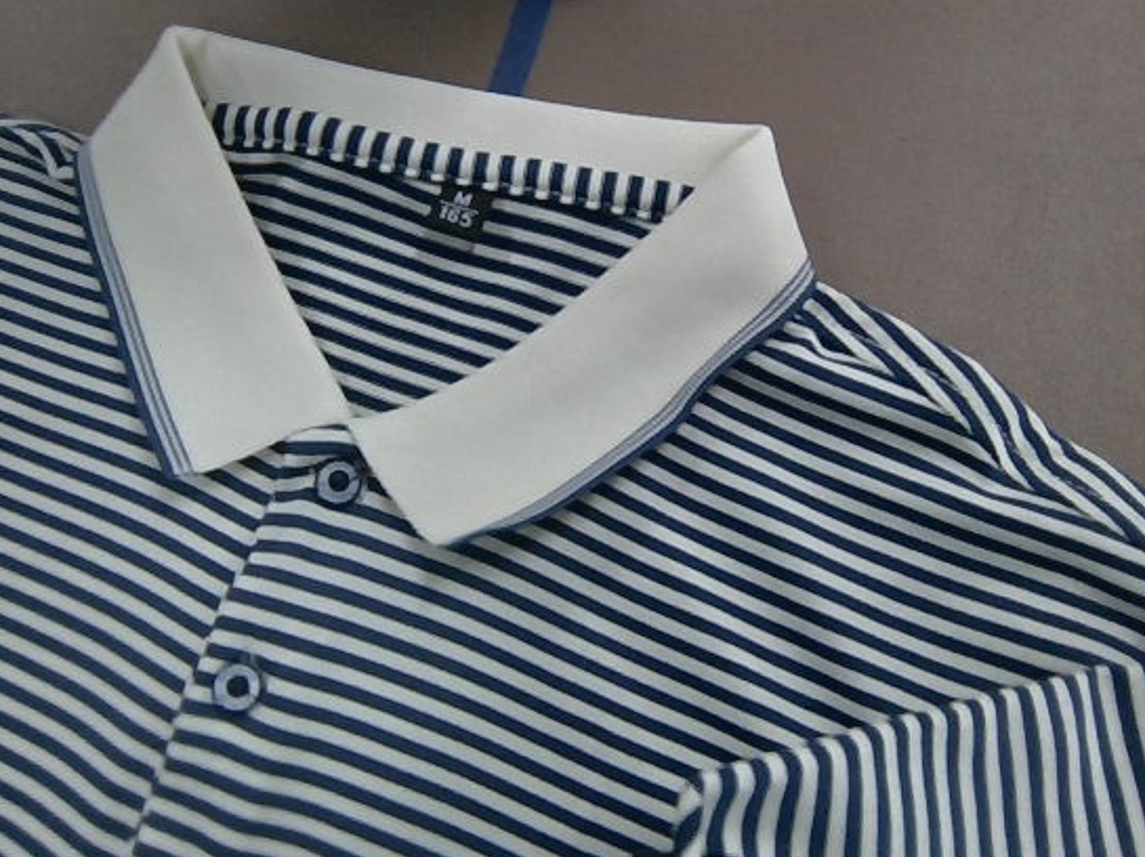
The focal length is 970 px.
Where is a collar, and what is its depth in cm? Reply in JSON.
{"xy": [230, 374], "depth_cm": 23.9}
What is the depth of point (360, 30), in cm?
27.2
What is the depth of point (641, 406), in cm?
23.2
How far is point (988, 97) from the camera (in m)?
0.258
